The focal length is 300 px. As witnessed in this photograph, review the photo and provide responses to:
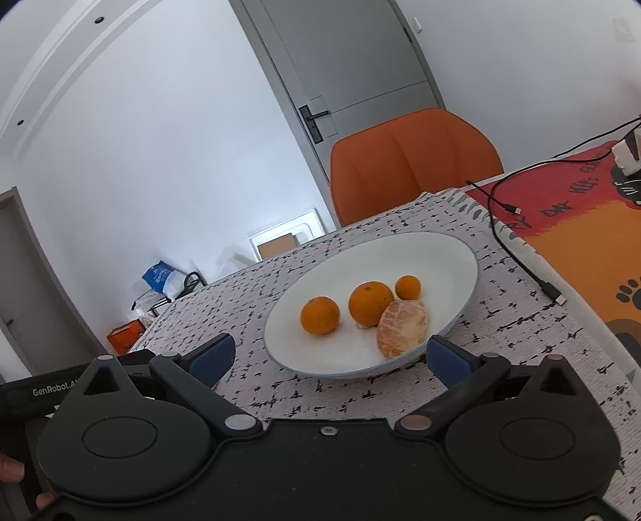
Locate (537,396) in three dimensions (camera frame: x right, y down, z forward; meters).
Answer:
(0.052, 0.033, 0.056)

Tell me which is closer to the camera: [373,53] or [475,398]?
[475,398]

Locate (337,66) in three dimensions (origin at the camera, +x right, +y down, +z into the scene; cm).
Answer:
(4.3, -110.2, 140.6)

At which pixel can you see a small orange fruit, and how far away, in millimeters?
(408, 287), 269 millimeters

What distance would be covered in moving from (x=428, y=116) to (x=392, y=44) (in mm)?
1025

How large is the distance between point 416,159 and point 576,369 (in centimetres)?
72.6

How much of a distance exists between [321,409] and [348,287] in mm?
152

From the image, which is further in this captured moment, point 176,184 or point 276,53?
point 176,184

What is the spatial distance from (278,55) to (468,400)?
1.823 meters

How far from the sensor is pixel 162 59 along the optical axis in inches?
52.96

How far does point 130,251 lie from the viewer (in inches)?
75.07

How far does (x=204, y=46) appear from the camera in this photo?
4.376ft

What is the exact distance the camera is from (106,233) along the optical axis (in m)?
1.837

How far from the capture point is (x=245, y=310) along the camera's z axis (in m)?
0.412

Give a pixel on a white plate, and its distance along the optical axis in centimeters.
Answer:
(441, 257), 27.9 centimeters

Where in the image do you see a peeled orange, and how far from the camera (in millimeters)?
(403,329), 221 millimeters

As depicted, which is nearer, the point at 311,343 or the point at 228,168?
the point at 311,343

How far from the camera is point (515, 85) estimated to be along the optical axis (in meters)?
0.745

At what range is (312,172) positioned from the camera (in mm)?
1669

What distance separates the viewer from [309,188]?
1714 millimetres
